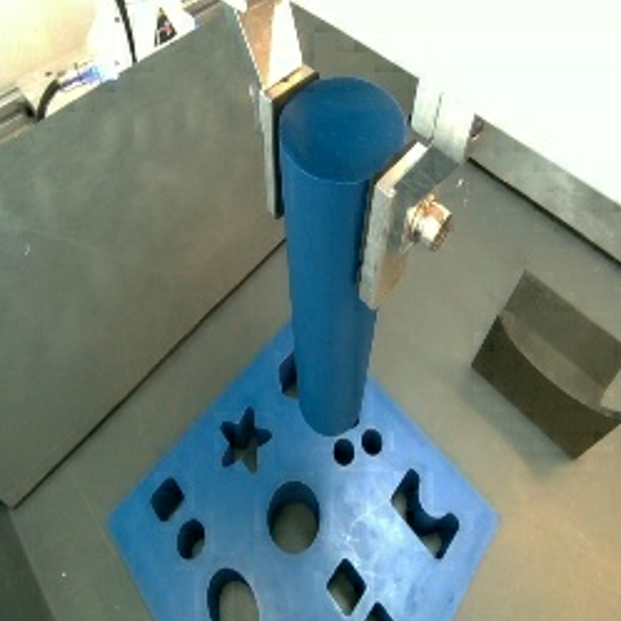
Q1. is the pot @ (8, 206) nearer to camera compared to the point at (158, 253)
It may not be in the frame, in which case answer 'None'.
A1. None

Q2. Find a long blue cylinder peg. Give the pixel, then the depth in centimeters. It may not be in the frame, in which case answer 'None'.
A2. (327, 295), 15 centimeters

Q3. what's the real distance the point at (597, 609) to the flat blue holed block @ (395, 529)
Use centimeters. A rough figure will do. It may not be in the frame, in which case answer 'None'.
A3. 19 centimeters

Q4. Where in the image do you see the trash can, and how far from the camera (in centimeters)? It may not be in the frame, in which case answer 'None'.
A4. None

